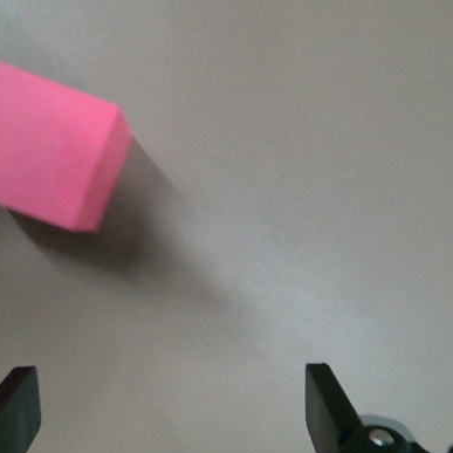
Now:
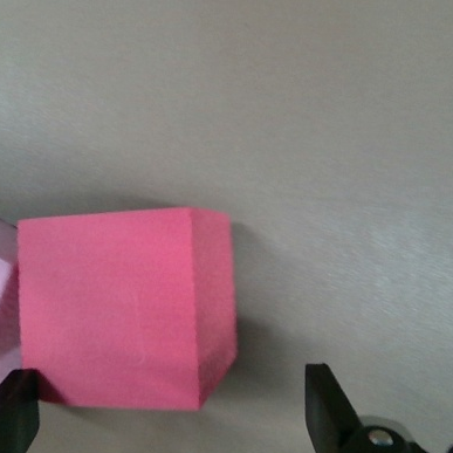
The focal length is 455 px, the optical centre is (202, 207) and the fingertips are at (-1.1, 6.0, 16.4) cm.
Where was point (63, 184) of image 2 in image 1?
[25, 59]
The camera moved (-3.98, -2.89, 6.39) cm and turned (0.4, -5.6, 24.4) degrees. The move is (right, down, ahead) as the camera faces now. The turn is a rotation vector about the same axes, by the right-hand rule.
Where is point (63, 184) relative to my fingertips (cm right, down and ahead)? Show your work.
In image 1: (25, 59)
Lens distortion: small
With the camera's turn undone = (25, 59) rotated by (-0.4, 5.6, -24.4) degrees = (31, 142)
Parallax in y = 142 − 184 = -42 px
Pixels from centre = 142 − 207 = -65 px
Depth = (focal length × move down − pixels from centre × move ahead) / parallax = (455 × (-2.89) − (-65) × 6.39) / (-42) = (-1314.95 − (-415.35)) / (-42) = -899.6 / (-42) = 21.4 cm
Right of the camera = (x − centre x) × depth / focal length = (63 − 202) × 21.4 / 455 = -6.5 cm
Down from the camera = (y − centre y) × depth / focal length = (184 − 207) × 21.4 / 455 = -1.1 cm
From the fingertips = (right, down, depth) − fingertips = (-6.5, -1.1, 21.4) − (-1.1, 6.0, 16.4) = (-5.4, -7.1, 5.0) cm
Between the fingers? no
